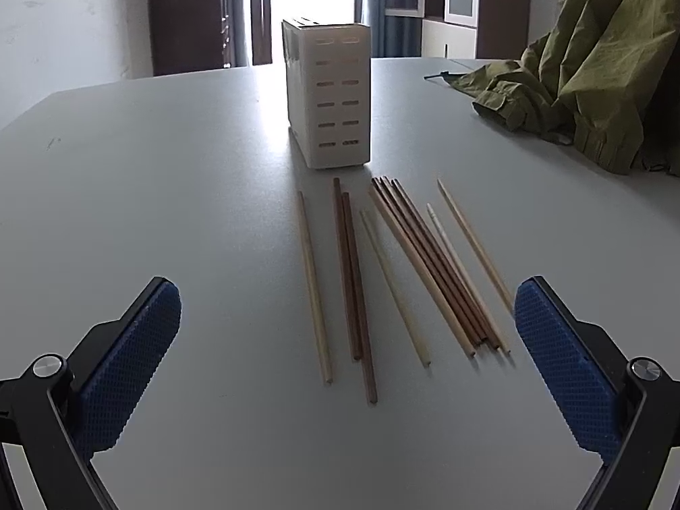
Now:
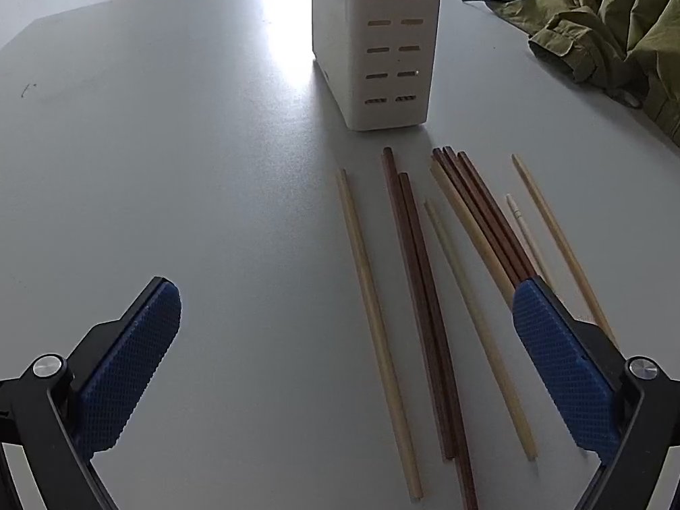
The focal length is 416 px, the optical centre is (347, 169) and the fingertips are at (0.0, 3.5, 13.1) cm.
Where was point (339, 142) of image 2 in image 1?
[301, 177]
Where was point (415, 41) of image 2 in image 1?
[355, 97]
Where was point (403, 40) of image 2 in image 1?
[345, 97]
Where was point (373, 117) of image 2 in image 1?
[326, 158]
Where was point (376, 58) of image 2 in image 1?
[325, 111]
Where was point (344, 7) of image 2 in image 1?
[301, 75]
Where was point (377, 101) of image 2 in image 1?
[328, 145]
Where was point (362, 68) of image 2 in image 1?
[314, 119]
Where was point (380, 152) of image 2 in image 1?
[330, 182]
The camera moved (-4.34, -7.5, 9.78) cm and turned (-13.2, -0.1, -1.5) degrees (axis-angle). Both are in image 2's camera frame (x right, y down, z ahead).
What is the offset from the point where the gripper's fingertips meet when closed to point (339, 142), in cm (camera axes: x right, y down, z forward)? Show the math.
Same point in image 1: (301, 177)
Lens distortion: small
With the camera's turn undone = (301, 177) rotated by (13.2, 0.1, 1.5) degrees = (302, 79)
Shift in y = 79 - 142 = -63 px
Pixels from centre = 79 - 169 = -90 px
Depth = (focal length * move down - pixels from centre * move ahead) / shift = (416 * (-7.5) - (-90) * 9.78) / (-63) = (-3120 - (-880.2)) / (-63) = -2239.8 / (-63) = 35.6 cm
Right of the camera = (x - centre x) * depth / focal length = (339 - 347) * 35.6 / 416 = -0.7 cm
Down from the camera = (y - centre y) * depth / focal length = (142 - 169) * 35.6 / 416 = -2.3 cm
Offset = (right, down, depth) - fingertips = (-0.7, -2.3, 35.6) - (0.0, 3.5, 13.1) = (-0.7, -5.8, 22.5) cm
Is that point where the fingertips would close? no
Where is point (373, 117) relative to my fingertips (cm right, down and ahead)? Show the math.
Same point in image 1: (326, 158)
Lens distortion: small
With the camera's turn undone = (326, 158) rotated by (13.2, 0.1, 1.5) degrees = (328, 59)
Shift in y = 59 - 117 = -58 px
Pixels from centre = 59 - 169 = -110 px
Depth = (focal length * move down - pixels from centre * move ahead) / shift = (416 * (-7.5) - (-110) * 9.78) / (-58) = (-3120 - (-1075.8)) / (-58) = -2044.2 / (-58) = 35.2 cm
Right of the camera = (x - centre x) * depth / focal length = (373 - 347) * 35.2 / 416 = 2.2 cm
Down from the camera = (y - centre y) * depth / focal length = (117 - 169) * 35.2 / 416 = -4.4 cm
Offset = (right, down, depth) - fingertips = (2.2, -4.4, 35.2) - (0.0, 3.5, 13.1) = (2.2, -7.9, 22.1) cm
Is that point where the fingertips would close? no
